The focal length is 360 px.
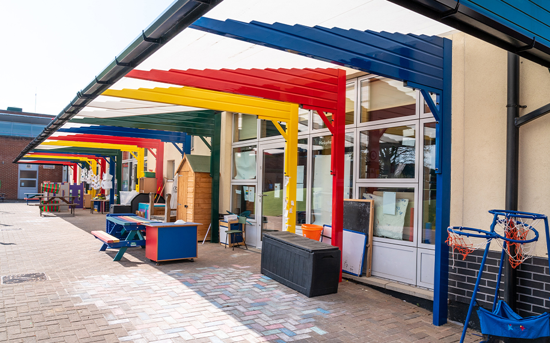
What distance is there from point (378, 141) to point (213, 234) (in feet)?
19.3

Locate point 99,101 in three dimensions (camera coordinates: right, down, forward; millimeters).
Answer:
(-3132, -1256, 6512)

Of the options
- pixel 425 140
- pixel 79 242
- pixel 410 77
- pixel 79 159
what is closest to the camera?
pixel 410 77

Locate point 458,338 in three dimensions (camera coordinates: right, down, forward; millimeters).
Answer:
(2077, 1895, 4129)

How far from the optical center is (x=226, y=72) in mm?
5324

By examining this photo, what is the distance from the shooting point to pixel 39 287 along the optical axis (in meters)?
5.45

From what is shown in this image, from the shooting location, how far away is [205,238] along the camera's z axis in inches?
409

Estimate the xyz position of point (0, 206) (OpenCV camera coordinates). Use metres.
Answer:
(-16.98, 2.15, 22.53)

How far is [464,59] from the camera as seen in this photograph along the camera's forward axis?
4844 millimetres

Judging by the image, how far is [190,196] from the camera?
10422 millimetres

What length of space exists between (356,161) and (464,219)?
2.41m

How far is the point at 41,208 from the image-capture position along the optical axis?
17141mm

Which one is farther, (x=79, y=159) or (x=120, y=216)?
(x=79, y=159)

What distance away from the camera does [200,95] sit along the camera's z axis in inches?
257

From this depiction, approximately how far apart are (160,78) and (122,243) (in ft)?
14.1

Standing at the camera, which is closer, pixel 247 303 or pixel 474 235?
pixel 474 235

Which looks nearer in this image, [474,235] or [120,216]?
[474,235]

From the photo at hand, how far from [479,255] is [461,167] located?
113 centimetres

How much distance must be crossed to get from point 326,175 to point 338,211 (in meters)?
1.37

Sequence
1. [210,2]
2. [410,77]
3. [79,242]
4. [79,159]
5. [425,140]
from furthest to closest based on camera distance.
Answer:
1. [79,159]
2. [79,242]
3. [425,140]
4. [410,77]
5. [210,2]

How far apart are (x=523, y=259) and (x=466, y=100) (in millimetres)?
2075

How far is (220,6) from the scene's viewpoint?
3.09 meters

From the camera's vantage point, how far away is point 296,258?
19.0ft
